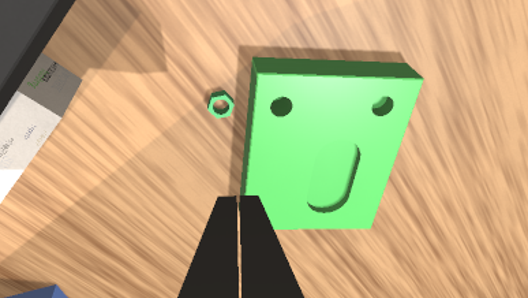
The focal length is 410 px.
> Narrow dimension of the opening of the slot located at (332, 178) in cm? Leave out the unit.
2.0
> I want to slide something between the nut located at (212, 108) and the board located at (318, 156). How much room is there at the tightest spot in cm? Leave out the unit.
0.6
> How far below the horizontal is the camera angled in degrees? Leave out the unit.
56
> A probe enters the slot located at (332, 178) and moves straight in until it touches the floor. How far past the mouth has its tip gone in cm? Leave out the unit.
0.4
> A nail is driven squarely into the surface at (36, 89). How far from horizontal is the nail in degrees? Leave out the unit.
0
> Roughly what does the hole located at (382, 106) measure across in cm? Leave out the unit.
0.9
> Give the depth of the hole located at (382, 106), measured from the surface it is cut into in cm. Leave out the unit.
0.7
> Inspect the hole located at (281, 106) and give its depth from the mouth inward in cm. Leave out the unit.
1.5
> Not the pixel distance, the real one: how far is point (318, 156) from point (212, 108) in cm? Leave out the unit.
5.0
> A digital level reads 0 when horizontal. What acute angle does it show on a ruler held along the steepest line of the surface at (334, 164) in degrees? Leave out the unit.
0
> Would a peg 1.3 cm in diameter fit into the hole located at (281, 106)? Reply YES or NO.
NO
